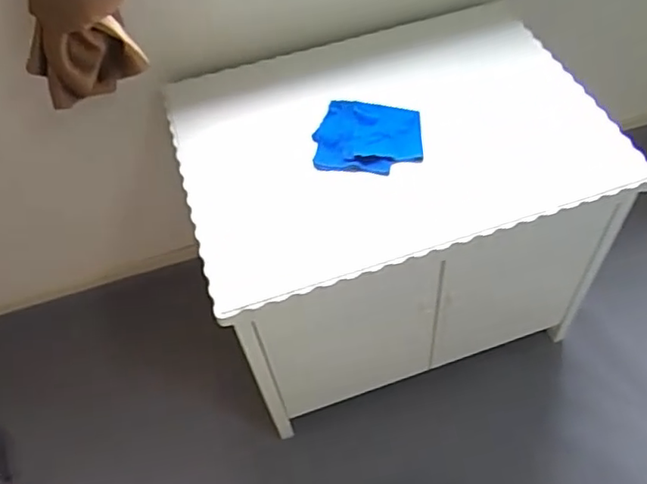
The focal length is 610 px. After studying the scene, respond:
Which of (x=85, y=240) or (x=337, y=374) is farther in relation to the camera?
(x=85, y=240)

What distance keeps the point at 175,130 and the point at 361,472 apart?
34.50 inches

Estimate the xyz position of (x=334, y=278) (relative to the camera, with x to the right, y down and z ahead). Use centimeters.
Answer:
(1.7, 5.8, 95.9)

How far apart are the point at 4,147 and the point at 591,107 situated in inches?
53.56

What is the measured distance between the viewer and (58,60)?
1.065 meters

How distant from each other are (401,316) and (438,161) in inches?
11.80

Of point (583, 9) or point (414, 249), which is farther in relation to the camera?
point (583, 9)

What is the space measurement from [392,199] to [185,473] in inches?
41.80

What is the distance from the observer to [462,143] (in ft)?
3.581

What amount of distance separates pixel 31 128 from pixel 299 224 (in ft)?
2.784

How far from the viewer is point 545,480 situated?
1218 mm

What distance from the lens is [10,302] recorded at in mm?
1817

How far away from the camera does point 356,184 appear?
1078 mm

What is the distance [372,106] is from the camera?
1.142m

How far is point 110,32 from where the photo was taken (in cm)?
106.7

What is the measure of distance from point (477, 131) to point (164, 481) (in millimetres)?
1223

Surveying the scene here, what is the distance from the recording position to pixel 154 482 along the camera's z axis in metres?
1.635

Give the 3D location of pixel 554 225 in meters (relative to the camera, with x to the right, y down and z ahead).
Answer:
(0.386, -0.027, 0.997)

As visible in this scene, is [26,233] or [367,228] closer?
[367,228]

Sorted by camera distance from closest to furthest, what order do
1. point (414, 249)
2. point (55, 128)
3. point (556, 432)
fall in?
1. point (414, 249)
2. point (556, 432)
3. point (55, 128)

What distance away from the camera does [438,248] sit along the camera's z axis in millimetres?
971

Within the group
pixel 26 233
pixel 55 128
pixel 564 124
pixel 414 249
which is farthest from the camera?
pixel 26 233

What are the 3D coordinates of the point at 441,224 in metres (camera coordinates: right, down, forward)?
(0.193, -0.028, 0.982)
